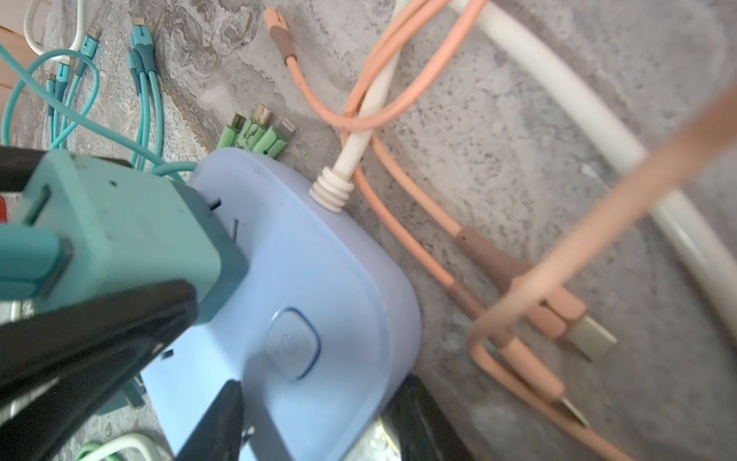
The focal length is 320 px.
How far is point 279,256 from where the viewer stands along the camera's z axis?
9.1cm

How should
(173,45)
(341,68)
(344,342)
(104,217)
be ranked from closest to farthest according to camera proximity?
(104,217)
(344,342)
(341,68)
(173,45)

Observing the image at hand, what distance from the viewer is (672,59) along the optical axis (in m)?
0.085

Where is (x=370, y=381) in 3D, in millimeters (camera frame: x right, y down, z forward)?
(0, 33, 79)

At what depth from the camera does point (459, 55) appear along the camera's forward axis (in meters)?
0.103

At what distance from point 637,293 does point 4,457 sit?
138 mm

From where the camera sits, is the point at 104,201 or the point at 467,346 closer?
the point at 104,201

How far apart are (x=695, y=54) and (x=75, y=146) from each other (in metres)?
0.342

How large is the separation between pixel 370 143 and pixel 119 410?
205 millimetres

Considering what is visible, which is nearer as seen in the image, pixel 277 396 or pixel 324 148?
pixel 277 396

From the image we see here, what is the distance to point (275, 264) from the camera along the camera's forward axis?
0.091 meters

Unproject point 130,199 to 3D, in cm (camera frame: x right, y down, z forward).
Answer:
(-5.8, -0.7, 7.0)

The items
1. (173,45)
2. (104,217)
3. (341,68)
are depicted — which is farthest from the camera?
(173,45)

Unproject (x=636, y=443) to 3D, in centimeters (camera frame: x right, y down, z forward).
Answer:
(5.8, 4.3, 8.5)

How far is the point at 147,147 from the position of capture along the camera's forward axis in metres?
0.169

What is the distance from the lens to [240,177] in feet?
0.325

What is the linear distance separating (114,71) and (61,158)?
204 mm

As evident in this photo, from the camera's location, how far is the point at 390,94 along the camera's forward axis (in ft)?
0.369

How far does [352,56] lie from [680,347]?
0.117m

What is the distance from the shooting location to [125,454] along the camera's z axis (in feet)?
0.549

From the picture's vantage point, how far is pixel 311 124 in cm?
12.6

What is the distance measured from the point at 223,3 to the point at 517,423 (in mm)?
204

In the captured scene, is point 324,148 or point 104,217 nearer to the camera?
point 104,217
